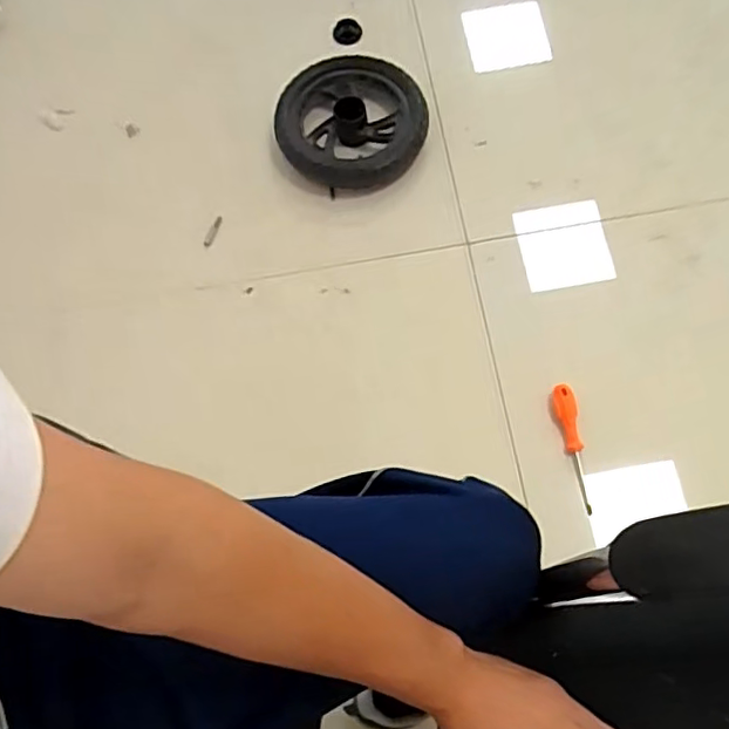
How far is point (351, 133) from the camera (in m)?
1.168
